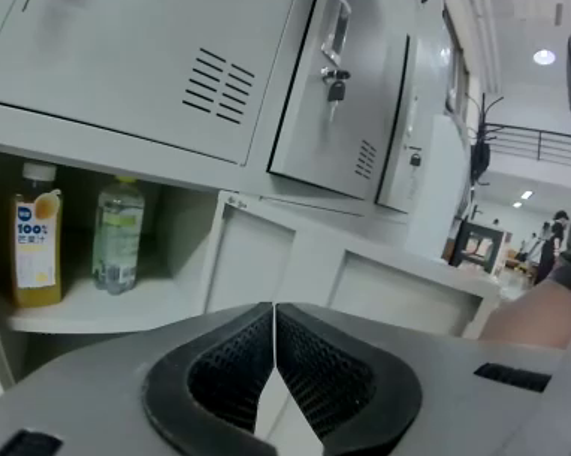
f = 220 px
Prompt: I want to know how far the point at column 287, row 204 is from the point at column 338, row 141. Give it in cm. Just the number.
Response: 12

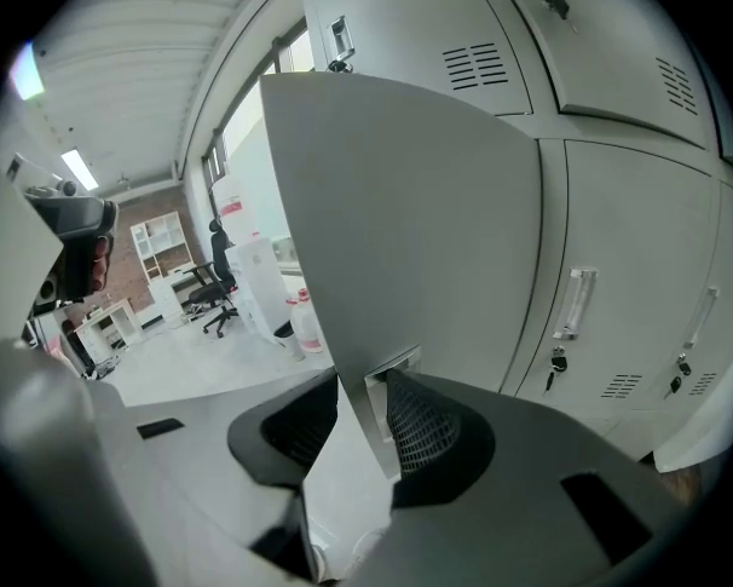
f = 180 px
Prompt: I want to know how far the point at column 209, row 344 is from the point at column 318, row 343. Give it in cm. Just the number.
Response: 153

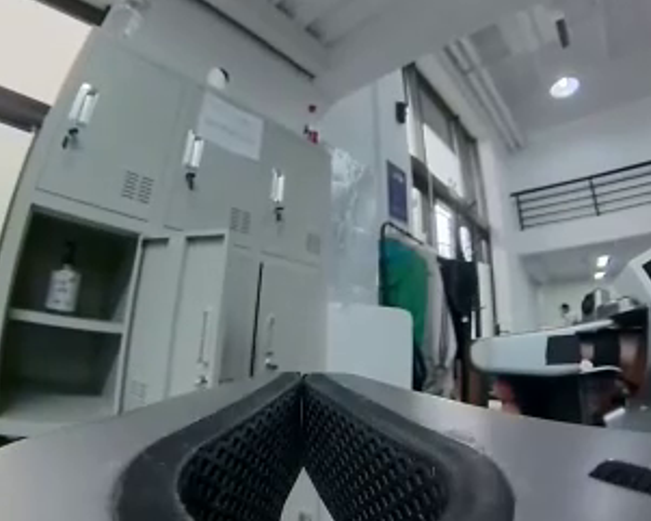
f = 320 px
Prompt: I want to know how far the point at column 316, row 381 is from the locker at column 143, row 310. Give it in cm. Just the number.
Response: 66

